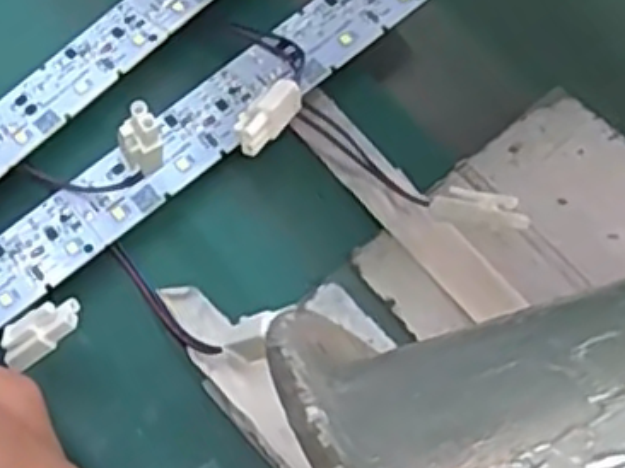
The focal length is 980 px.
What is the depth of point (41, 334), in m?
0.251
